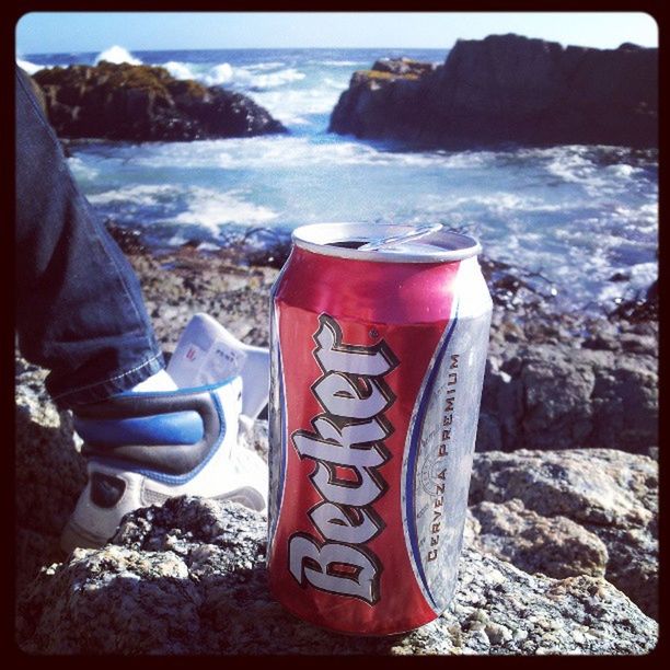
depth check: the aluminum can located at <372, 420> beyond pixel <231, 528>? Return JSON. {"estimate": false}
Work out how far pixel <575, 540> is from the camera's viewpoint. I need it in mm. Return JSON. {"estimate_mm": 433}
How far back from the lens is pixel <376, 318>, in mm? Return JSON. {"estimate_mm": 318}
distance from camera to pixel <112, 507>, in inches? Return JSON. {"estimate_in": 17.1}
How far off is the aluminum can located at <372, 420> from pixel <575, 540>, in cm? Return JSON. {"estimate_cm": 15.0}
